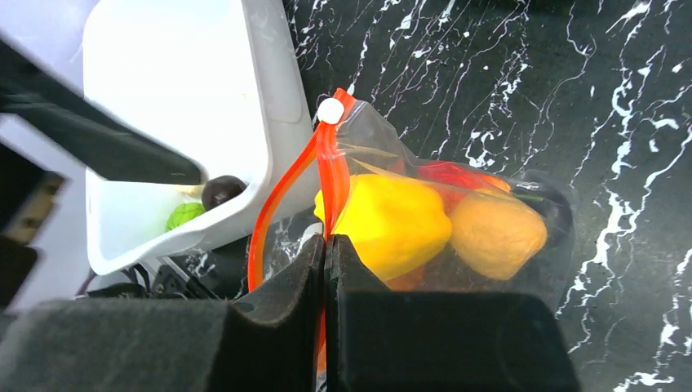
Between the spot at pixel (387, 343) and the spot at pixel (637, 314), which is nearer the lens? spot at pixel (387, 343)
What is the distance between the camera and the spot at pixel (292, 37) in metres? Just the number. 0.523
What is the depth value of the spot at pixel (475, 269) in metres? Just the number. 0.249
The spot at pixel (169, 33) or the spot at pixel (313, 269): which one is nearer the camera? spot at pixel (313, 269)
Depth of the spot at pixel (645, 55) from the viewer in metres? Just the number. 0.304
